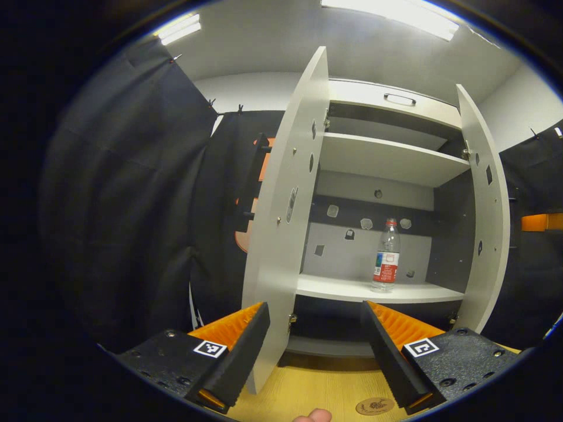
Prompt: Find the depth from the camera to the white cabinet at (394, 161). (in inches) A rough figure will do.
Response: 20 inches

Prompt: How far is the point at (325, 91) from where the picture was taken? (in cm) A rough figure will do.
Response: 37 centimetres

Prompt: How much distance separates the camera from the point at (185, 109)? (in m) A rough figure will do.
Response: 0.79 metres

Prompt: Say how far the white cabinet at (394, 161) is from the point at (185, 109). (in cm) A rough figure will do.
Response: 105 centimetres

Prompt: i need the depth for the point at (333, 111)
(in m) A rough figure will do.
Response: 0.54 metres

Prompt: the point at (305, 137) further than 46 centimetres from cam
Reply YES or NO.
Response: NO

